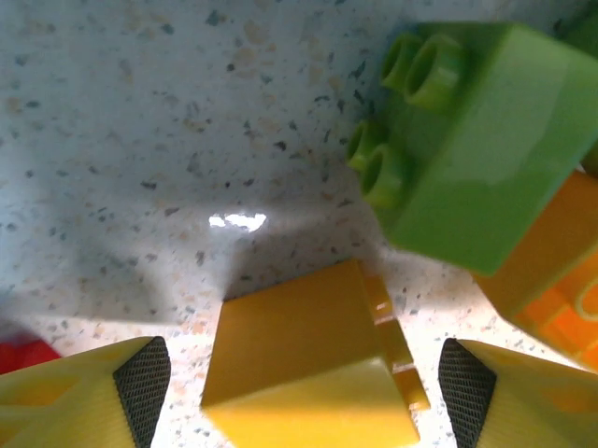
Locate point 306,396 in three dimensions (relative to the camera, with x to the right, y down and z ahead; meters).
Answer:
(0.002, 0.033, 0.070)

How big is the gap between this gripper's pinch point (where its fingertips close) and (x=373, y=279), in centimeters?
2.7

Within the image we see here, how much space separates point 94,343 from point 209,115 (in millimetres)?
77

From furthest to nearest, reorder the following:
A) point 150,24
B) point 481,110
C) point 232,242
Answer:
point 232,242
point 150,24
point 481,110

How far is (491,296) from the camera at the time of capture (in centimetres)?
7.8

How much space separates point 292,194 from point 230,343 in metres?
0.037

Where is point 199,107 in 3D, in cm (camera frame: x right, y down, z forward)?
(-2.0, -2.3, 7.4)

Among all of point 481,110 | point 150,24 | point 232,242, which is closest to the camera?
point 481,110

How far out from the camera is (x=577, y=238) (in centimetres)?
6.8

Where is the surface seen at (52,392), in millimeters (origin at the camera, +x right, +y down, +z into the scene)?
(-48, 33, 70)

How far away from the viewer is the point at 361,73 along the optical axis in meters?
0.071

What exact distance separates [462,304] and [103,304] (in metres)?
0.099

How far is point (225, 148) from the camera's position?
0.078 m

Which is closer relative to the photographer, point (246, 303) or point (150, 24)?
point (150, 24)

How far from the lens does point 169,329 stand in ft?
0.338

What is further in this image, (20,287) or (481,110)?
(20,287)

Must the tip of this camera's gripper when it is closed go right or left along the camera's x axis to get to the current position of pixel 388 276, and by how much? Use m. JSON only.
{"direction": "right", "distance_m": 0.022}

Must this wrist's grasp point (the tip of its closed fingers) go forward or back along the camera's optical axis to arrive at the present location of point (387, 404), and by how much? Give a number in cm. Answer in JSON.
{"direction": "back", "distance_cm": 2.1}

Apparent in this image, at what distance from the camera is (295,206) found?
0.085 metres

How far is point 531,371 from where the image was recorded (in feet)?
0.232

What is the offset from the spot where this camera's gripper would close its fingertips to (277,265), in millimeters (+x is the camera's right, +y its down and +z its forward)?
(-7, -23, 0)

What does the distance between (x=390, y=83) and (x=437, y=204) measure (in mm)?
25

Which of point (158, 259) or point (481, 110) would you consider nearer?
point (481, 110)

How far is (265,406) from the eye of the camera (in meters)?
0.071

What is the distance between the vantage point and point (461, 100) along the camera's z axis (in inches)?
1.78

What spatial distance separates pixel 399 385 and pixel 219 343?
0.041m

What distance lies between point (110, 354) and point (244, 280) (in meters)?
0.034
